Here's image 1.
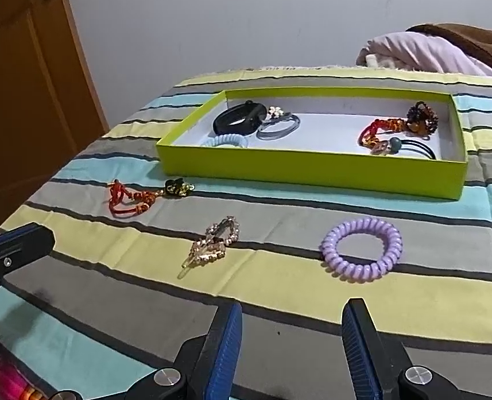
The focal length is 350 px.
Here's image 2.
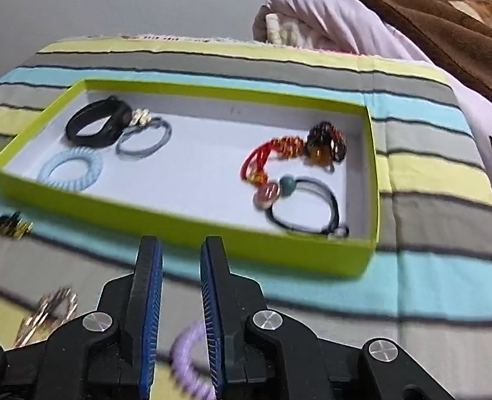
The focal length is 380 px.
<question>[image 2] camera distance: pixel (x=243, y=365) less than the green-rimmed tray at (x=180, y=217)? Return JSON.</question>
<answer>{"value": true}</answer>
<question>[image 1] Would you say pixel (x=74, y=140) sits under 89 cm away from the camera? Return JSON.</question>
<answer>{"value": false}</answer>
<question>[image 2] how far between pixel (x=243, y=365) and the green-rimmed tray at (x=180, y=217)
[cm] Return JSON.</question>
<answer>{"value_cm": 14.8}</answer>
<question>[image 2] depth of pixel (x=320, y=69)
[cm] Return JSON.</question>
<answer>{"value_cm": 41.9}</answer>
